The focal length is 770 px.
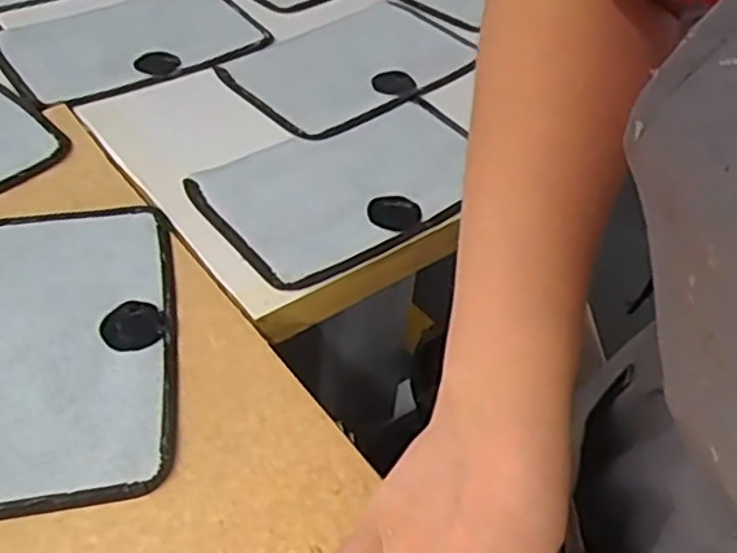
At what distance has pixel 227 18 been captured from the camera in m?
0.709

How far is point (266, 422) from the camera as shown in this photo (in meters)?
0.424

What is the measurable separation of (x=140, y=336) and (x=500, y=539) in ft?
0.850

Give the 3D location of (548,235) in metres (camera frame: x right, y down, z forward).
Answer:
(0.071, -0.016, 0.302)

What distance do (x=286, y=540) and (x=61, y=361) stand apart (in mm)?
171

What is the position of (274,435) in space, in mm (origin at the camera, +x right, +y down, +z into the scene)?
(-52, 87, 420)

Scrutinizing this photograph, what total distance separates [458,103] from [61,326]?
0.385m

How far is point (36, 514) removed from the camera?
1.253 feet

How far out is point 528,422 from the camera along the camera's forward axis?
29.4 cm

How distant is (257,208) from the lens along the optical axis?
0.548m

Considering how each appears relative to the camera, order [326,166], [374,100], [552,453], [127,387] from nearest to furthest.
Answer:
[552,453] → [127,387] → [326,166] → [374,100]

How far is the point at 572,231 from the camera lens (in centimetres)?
30.2

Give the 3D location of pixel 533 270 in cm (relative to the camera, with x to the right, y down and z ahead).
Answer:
(6.5, -0.2, 30.1)

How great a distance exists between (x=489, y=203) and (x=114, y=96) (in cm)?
42.3

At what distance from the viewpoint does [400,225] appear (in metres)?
0.543

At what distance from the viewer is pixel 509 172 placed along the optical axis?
30.4 cm

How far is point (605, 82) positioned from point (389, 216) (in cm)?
26.3

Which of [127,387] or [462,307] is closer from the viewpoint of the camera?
[462,307]

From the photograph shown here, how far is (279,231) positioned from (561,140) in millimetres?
272

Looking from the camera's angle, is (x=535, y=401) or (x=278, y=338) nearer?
(x=535, y=401)

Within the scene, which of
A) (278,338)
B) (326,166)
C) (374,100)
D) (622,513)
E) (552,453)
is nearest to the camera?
(552,453)

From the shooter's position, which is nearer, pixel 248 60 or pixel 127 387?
pixel 127 387

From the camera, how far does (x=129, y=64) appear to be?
658 millimetres
